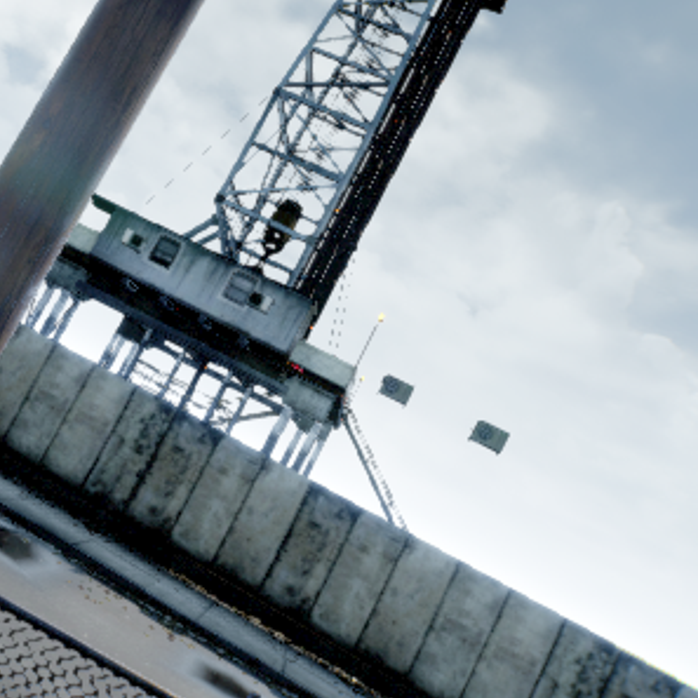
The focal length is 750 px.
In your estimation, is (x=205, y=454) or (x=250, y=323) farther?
(x=250, y=323)

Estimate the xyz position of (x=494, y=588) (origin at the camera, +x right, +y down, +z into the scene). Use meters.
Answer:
(3.03, 5.28, 17.58)

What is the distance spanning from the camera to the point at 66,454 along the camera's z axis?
1774 cm

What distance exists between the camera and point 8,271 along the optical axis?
154 centimetres

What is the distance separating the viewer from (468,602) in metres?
17.5

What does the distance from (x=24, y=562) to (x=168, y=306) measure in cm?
1145

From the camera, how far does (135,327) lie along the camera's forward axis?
108 ft

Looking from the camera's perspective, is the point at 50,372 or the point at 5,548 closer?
the point at 5,548

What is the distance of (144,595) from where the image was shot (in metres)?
14.4

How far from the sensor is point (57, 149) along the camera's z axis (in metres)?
1.57

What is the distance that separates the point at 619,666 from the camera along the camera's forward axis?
17.4 metres

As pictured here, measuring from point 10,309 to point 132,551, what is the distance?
54.8 ft

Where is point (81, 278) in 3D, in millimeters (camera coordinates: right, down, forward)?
(-8899, -2322, 23603)

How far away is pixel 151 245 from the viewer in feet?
73.6

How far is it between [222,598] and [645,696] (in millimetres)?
9144

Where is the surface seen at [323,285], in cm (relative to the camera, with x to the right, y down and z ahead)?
(-113, -233, 2768)

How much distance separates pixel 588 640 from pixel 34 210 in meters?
18.1

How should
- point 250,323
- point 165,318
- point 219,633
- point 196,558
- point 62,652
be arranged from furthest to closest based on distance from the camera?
point 165,318 → point 250,323 → point 196,558 → point 219,633 → point 62,652

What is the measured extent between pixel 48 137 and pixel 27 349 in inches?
720

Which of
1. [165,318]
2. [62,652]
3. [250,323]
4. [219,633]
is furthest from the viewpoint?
[165,318]

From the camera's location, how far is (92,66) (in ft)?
5.25

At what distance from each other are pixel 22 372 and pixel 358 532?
30.1 feet
